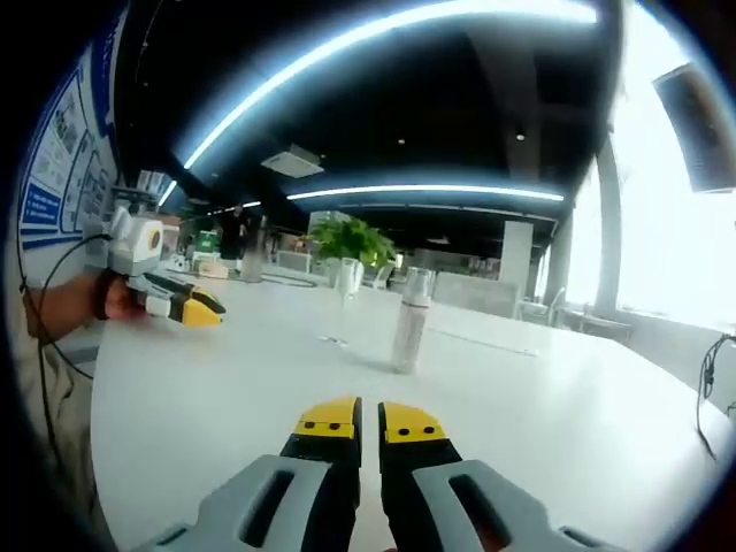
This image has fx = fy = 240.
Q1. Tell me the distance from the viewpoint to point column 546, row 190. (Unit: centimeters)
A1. 320 cm

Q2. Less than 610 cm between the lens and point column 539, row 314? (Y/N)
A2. Y

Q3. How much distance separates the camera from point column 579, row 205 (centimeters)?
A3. 297 cm

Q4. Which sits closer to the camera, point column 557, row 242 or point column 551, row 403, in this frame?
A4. point column 551, row 403

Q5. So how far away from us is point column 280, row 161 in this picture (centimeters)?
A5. 371 cm

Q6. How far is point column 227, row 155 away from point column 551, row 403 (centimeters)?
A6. 517 cm

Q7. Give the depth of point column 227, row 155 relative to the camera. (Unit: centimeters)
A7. 350 cm

